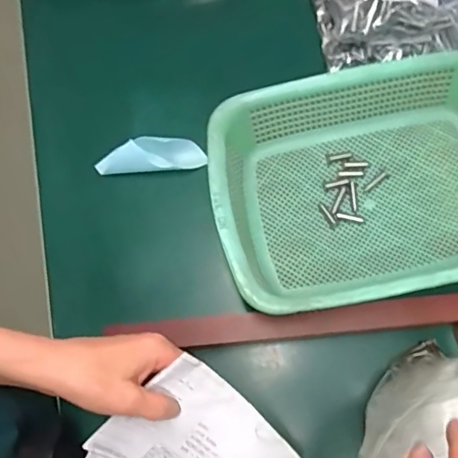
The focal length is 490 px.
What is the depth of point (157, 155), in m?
0.507
